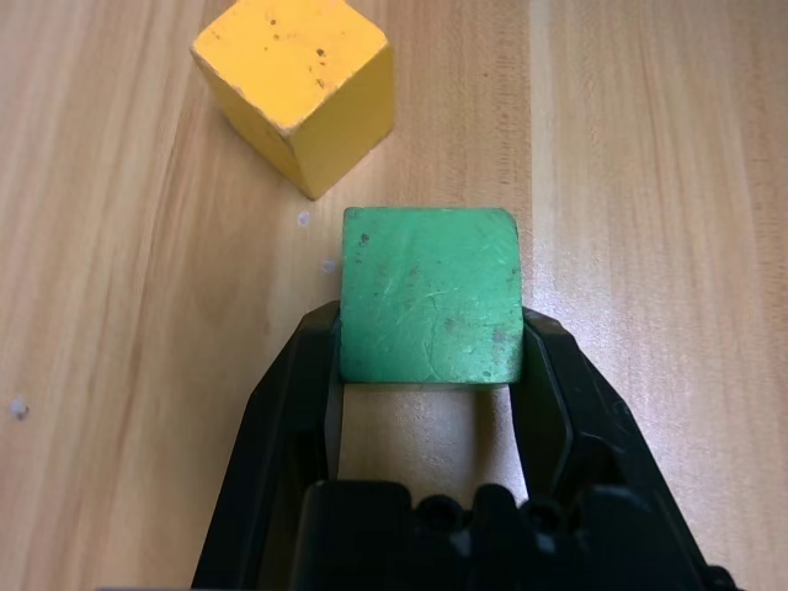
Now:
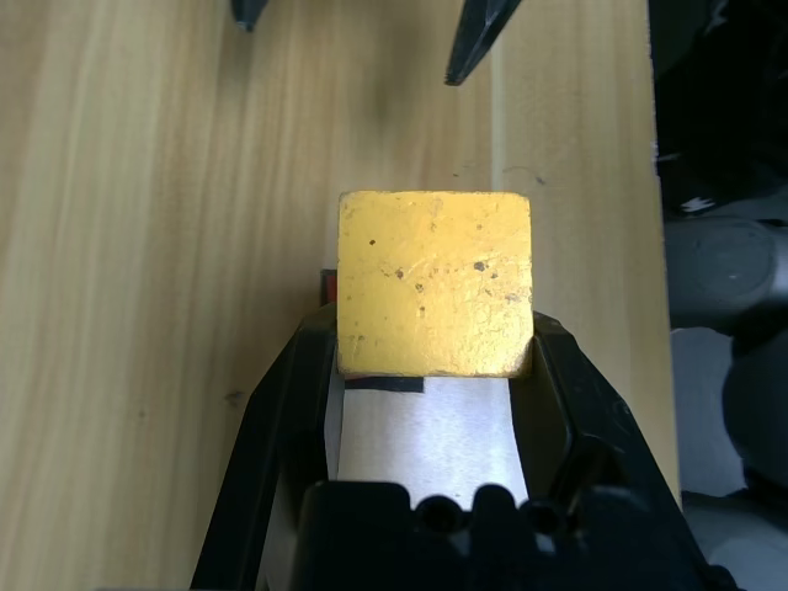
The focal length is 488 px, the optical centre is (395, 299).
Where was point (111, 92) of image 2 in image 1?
out of view
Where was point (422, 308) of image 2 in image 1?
moved
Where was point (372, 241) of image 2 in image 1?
moved
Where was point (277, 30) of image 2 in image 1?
out of view
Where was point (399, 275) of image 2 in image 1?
moved
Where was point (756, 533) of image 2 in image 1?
out of view
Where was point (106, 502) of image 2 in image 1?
[49, 75]
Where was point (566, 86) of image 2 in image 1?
out of view
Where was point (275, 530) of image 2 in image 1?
on the gripper
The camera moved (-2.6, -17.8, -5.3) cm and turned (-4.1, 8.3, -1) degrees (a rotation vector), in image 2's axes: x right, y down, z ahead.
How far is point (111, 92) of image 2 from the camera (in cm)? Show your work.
In image 1: out of view, so can't triangulate
Depth ≈ 23.2 cm
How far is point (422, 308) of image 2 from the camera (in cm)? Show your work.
In image 1: it moved, so can't triangulate
Depth ≈ 10.3 cm
